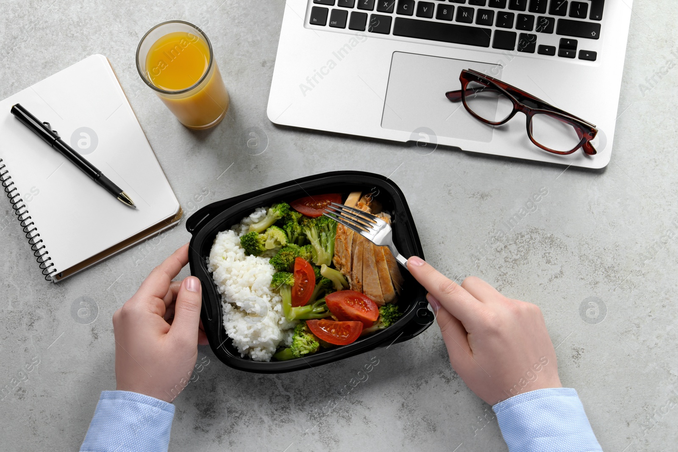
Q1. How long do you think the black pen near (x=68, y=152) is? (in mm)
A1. 157 mm

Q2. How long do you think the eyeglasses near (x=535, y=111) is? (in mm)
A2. 143 mm

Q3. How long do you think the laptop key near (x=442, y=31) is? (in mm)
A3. 92 mm

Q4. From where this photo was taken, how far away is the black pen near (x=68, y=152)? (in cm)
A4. 54.8 cm

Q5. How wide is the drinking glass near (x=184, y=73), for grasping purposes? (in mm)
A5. 62 mm

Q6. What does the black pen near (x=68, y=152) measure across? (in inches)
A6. 0.4 in

